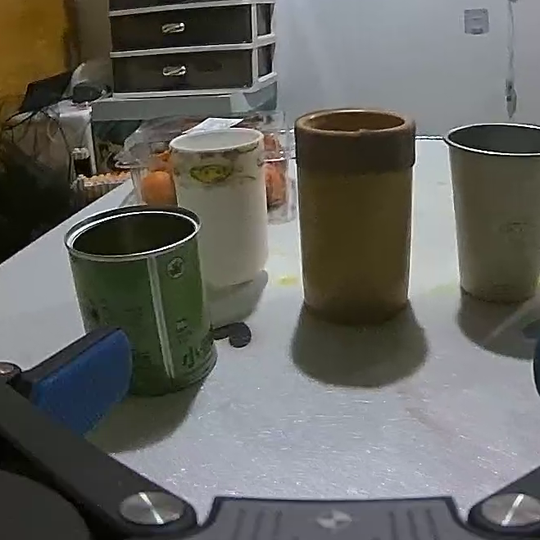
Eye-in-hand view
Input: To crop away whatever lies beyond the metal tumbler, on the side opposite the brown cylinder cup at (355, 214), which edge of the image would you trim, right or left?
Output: right
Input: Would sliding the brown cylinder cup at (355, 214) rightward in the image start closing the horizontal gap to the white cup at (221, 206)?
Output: no
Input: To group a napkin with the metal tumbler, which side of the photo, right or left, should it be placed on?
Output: right
